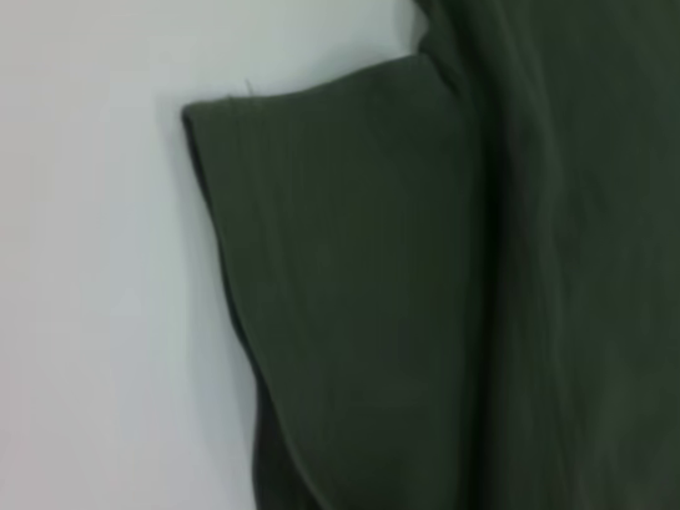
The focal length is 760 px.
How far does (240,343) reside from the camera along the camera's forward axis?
0.667 feet

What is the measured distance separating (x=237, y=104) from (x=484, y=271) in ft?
0.308

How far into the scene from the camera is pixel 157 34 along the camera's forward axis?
8.46 inches

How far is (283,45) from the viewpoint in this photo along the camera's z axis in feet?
0.765

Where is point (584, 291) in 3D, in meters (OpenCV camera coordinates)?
(0.083, 0.012, 0.261)

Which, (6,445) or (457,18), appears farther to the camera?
(457,18)

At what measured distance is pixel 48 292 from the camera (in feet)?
0.605

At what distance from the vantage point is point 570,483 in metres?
0.234

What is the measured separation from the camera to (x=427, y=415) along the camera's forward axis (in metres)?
0.222

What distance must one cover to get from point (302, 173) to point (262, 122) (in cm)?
1.9

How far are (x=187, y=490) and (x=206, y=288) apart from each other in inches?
2.03

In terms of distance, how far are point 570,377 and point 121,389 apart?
0.141m

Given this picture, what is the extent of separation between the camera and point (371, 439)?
0.212m

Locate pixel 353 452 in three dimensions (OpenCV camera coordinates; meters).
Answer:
(0.004, 0.054, 0.209)

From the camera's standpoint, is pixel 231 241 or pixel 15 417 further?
pixel 231 241

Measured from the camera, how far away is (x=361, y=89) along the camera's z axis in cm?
24.1

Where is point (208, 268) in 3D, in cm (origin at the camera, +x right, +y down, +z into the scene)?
(-3.5, 0.4, 20.4)

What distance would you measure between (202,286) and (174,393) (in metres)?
0.029

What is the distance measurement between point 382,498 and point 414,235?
79 mm

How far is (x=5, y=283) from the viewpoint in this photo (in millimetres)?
181

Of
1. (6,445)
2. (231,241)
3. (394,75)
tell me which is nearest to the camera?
(6,445)

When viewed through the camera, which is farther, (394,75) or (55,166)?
(394,75)

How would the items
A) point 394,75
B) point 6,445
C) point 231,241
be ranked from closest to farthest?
point 6,445 < point 231,241 < point 394,75
